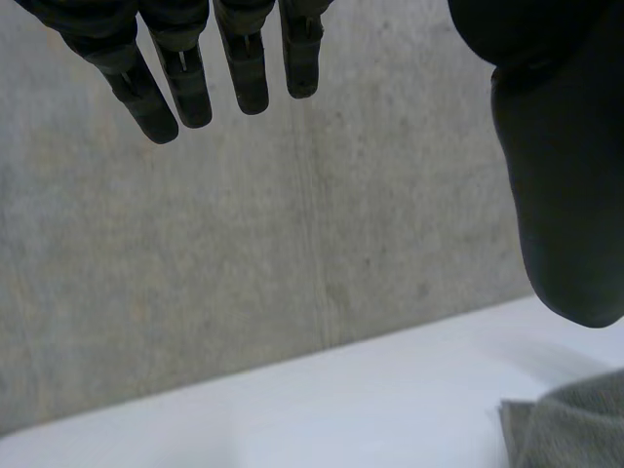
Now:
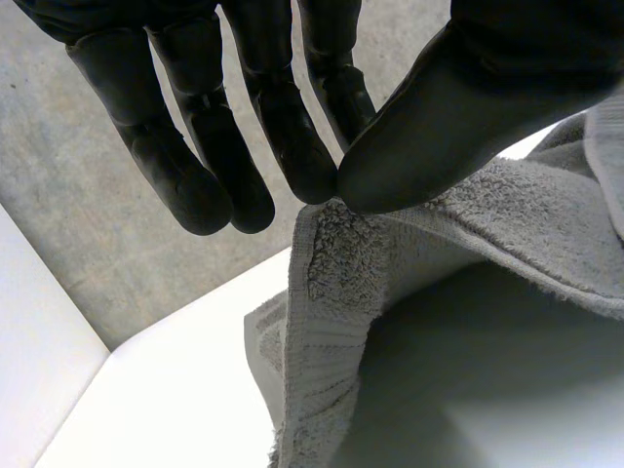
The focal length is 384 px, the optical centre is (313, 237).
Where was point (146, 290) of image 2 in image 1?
[56, 381]
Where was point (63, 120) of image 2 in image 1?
[36, 171]
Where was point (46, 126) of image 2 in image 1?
[13, 171]
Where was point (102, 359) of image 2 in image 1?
out of view
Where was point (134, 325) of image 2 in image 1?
[22, 419]
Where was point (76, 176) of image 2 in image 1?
[25, 234]
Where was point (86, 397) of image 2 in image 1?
out of view
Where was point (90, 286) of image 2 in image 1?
out of view
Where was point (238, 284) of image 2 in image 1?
[165, 408]
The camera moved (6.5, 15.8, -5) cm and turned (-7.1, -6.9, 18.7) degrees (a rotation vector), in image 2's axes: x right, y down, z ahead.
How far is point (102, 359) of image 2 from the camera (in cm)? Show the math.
Match in image 1: out of view, so can't triangulate
Depth: about 66.7 cm
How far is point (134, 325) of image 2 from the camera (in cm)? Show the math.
Match in image 1: (22, 419)
Lens distortion: small
Without the rotation = (22, 419) rotated by (7.1, 6.9, -18.7) degrees = (158, 420)
Parallax in y = 420 - 325 = 95 px
Pixels from centre = 420 - 237 = 183 px
Depth = (focal length * move down - pixels from centre * move ahead) / parallax = (384 * 15.8 - 183 * (-5)) / 95 = (6067.2 - (-915)) / 95 = 6982.2 / 95 = 73.5 cm
